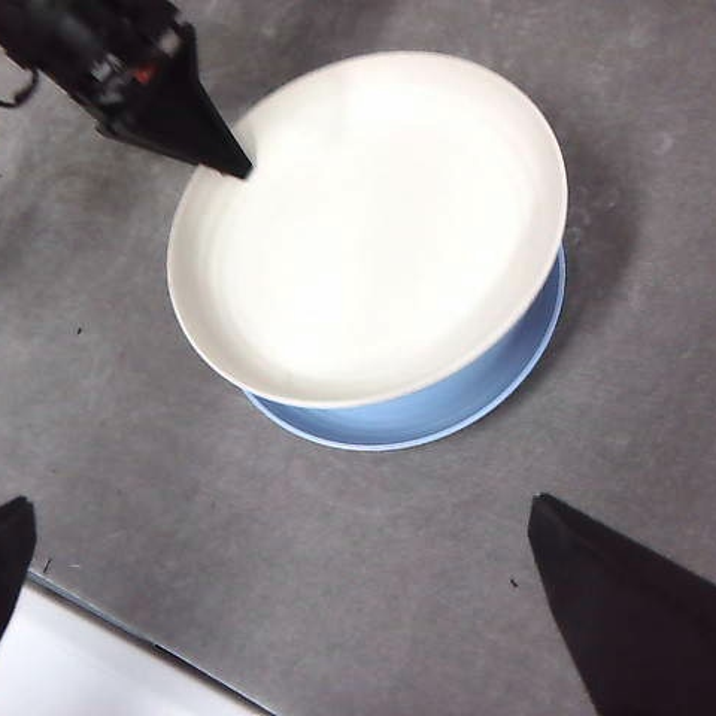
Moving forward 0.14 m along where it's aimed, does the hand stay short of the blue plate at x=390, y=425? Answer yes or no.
Yes
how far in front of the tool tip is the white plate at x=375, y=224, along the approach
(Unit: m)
Roughly 0.267 m
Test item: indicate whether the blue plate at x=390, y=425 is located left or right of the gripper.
Right
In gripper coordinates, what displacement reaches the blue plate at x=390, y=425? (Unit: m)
Right: 0.058 m, down: 0.096 m, forward: 0.223 m
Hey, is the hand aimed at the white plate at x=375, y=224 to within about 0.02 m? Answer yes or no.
No
